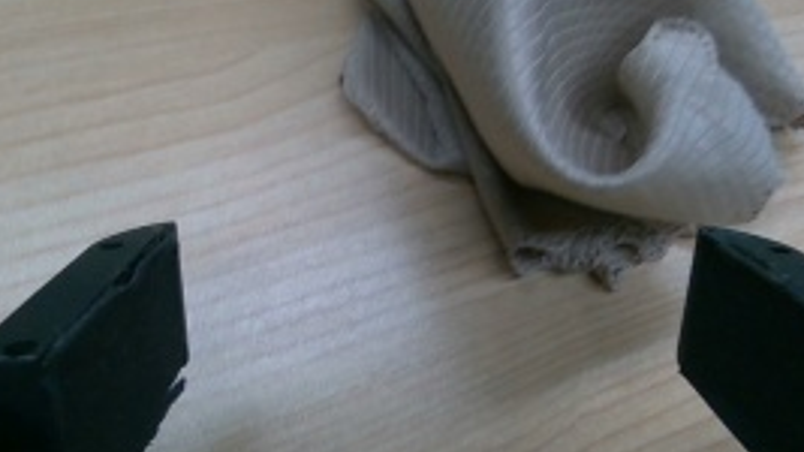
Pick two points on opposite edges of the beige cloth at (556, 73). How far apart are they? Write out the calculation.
Real span ≈ 9.4 cm
Opposite edges: (344, 73), (796, 73)
Span in the image = 796 − 344 = 452 px
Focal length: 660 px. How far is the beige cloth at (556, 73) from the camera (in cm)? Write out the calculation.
Depth = focal length × real span / span in the image = 660 × 9.4 / 452 = 13.7 cm
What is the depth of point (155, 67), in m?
0.158
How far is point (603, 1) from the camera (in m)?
0.124
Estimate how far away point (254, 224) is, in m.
0.137
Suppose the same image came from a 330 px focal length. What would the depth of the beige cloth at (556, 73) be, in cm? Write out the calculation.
Depth = focal length × real span / span in the image = 330 × 9.4 / 452 = 6.9 cm
